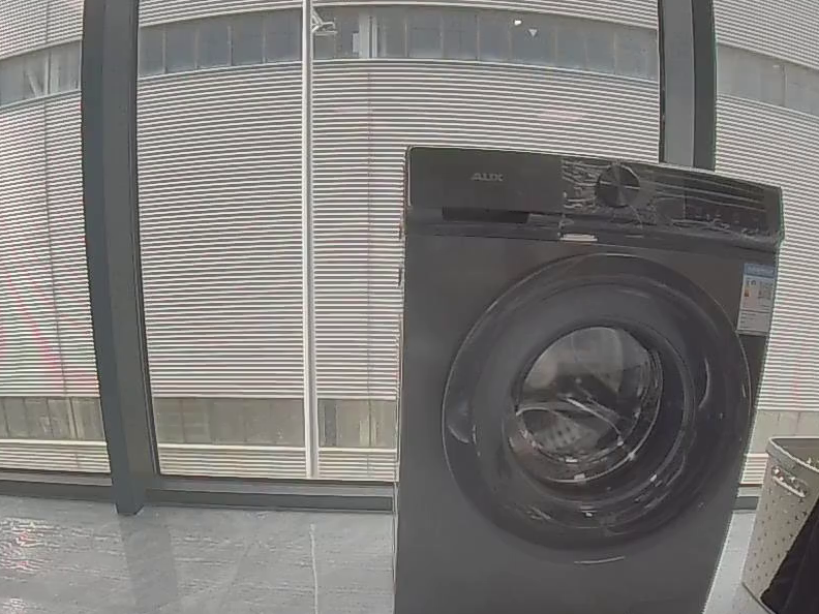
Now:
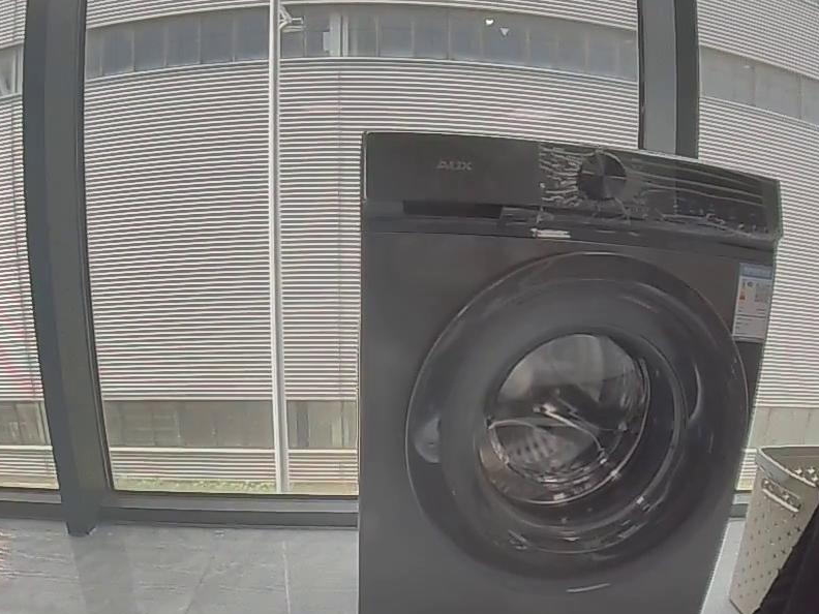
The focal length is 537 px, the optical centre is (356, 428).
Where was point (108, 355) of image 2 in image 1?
[149, 345]
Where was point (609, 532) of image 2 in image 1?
[625, 509]
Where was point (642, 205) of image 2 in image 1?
[654, 211]
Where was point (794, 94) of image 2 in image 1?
[808, 95]
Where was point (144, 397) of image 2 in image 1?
[176, 393]
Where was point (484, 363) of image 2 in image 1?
[511, 353]
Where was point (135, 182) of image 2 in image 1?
[170, 182]
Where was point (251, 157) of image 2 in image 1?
[284, 156]
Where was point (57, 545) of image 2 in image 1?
[104, 526]
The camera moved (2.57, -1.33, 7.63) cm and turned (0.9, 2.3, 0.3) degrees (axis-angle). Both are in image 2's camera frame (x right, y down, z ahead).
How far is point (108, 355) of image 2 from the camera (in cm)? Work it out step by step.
In image 1: (149, 345)
Lens distortion: too large to triangulate
Estimated depth ~ 133.4 cm
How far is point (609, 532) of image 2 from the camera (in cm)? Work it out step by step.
In image 1: (625, 509)
Lens distortion: too large to triangulate
Estimated depth ~ 71.7 cm
